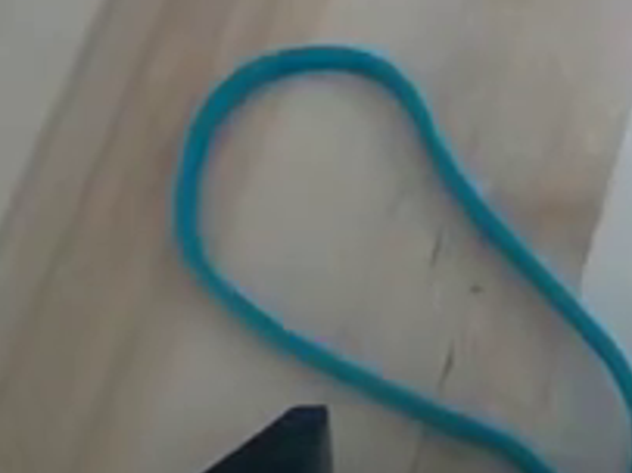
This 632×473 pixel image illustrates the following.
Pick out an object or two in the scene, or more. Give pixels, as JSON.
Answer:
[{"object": "blue rubber band", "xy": [368, 294]}]

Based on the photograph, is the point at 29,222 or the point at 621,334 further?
the point at 29,222

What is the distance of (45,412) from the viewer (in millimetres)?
115

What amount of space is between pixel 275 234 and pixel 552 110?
3.5cm

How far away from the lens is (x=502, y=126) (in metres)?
0.118

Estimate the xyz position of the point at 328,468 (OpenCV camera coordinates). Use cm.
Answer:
(0.1, 2.3, 9.9)

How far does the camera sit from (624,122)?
11.5cm

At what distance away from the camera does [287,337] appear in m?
0.111

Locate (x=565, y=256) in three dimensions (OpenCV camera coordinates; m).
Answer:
(0.027, 0.002, 0.109)

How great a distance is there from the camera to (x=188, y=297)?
11.7cm

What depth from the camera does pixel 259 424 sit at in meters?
0.109

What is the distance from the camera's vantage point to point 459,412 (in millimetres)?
104

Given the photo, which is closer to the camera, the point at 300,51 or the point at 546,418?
the point at 546,418

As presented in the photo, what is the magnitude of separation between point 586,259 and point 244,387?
0.040m

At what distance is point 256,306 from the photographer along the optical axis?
0.113m
